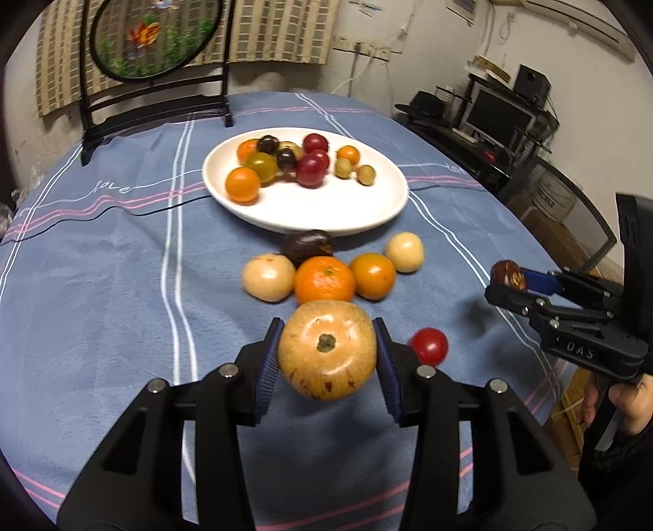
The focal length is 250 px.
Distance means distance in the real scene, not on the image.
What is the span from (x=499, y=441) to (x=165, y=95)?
1.327m

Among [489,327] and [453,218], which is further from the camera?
[453,218]

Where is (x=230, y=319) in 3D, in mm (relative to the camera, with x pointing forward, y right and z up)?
(170, -70, -44)

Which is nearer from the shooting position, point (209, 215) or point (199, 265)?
point (199, 265)

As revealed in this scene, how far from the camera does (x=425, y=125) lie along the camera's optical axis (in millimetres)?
1156

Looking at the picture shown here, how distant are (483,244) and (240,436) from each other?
342mm

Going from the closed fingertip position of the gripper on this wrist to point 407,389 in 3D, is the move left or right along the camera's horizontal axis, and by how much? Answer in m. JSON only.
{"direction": "right", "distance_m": 0.028}

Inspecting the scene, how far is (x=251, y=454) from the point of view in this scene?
0.111 meters

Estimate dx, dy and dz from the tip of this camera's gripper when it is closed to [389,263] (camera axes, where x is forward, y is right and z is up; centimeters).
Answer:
(7.1, 5.2, 3.1)

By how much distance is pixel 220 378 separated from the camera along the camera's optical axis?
72 millimetres

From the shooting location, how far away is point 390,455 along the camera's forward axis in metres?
0.121

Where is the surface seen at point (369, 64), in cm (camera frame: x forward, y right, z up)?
(102.8, 23.0, 103.4)

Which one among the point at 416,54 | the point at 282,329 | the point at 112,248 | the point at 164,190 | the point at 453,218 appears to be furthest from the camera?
the point at 416,54

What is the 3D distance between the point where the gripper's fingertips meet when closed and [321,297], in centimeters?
4.2

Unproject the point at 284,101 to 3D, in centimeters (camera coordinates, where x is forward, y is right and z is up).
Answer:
(55.3, -10.8, 40.7)

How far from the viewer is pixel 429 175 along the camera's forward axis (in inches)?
15.33

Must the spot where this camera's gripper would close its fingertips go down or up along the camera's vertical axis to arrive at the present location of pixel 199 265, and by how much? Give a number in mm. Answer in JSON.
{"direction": "up", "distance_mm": 29}

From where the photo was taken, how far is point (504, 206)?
1.280 feet

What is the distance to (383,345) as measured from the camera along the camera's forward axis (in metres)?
0.098

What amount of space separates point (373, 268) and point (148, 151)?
0.409 metres

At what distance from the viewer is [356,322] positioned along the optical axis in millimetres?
105

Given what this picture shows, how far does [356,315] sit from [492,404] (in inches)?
2.69

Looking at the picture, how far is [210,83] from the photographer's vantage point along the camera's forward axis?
84.2 cm

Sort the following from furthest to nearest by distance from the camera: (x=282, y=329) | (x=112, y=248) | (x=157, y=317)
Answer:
1. (x=112, y=248)
2. (x=157, y=317)
3. (x=282, y=329)

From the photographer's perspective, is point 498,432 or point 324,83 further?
point 324,83

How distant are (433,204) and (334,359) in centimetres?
30.8

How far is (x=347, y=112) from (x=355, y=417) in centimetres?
62.4
